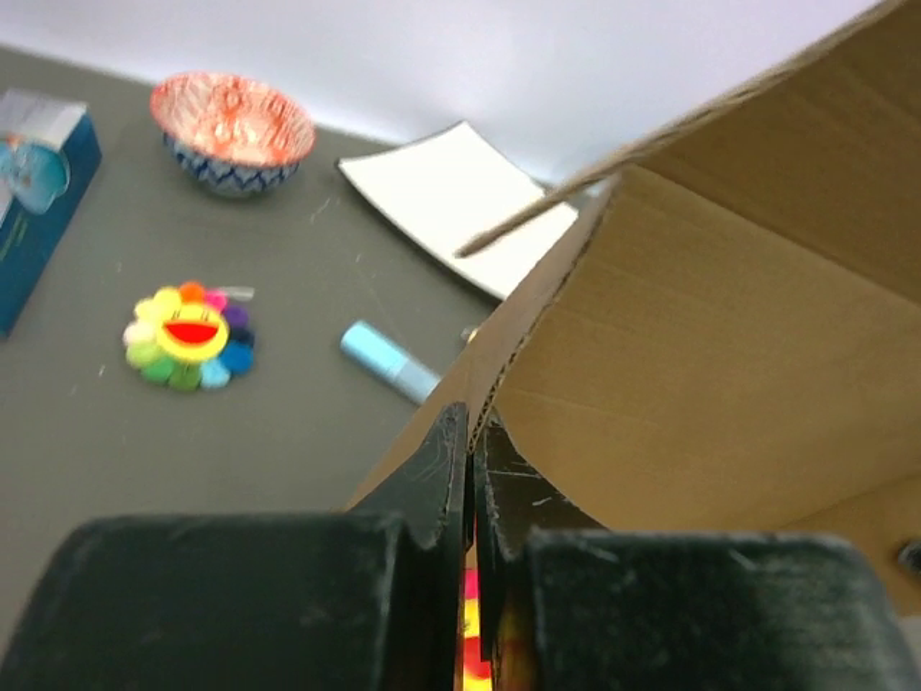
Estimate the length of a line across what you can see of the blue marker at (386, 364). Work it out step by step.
True size ≈ 2.4 cm
Endpoints: (379, 375), (399, 347)
Apparent size = √((399 - 379)² + (375 - 347)²) = 34 px
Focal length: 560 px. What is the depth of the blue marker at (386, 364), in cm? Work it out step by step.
Depth = focal length × true size / apparent size = 560 × 2.4 / 34 = 39.5 cm
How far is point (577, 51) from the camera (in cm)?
59.6
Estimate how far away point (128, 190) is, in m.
0.412
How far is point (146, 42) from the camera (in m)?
0.507
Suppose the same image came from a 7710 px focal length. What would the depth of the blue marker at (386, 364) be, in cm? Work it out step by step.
Depth = focal length × true size / apparent size = 7710 × 2.4 / 34 = 544.2 cm
